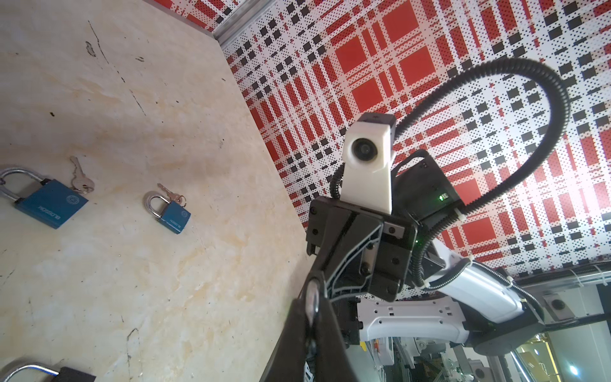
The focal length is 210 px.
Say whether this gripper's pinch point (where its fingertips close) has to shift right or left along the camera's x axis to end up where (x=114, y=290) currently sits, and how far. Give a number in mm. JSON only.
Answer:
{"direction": "left", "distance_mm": 222}

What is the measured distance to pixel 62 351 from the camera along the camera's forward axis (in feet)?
0.651

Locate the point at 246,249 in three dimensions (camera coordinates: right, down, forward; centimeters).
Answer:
(-13.2, 11.7, 44.9)

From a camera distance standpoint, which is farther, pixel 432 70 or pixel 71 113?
pixel 432 70

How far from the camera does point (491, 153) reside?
0.579 metres

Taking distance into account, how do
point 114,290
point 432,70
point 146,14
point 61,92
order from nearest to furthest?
point 114,290 → point 61,92 → point 146,14 → point 432,70

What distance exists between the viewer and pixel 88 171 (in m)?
0.262

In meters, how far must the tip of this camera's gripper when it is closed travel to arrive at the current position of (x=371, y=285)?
0.119

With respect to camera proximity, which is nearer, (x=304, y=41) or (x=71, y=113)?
(x=71, y=113)

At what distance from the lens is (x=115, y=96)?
0.323 meters

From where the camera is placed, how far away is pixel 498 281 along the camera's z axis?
1.114 feet

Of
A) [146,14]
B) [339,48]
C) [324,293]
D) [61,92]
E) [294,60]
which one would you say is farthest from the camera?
[294,60]

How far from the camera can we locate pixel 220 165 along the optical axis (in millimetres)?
467

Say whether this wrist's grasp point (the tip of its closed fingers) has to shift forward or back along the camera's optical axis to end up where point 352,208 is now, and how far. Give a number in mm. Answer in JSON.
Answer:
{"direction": "forward", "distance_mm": 101}

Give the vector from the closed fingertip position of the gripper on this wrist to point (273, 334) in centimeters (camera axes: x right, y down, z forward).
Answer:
(-7.3, 22.2, 33.7)

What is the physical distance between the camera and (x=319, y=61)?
64.0 cm

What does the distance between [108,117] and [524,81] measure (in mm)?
851

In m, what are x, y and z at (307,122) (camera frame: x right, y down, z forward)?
(-0.009, -0.201, 0.695)

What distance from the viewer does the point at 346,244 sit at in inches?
6.33

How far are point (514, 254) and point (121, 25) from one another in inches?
41.55

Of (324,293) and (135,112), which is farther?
(135,112)

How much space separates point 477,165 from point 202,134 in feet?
2.319

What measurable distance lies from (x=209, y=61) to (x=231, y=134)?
19.8cm

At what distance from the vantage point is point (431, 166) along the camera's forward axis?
0.239 metres

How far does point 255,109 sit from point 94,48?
0.436 m

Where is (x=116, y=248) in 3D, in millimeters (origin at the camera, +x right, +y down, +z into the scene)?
(-235, 67, 260)

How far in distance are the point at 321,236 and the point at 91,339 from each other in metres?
0.252
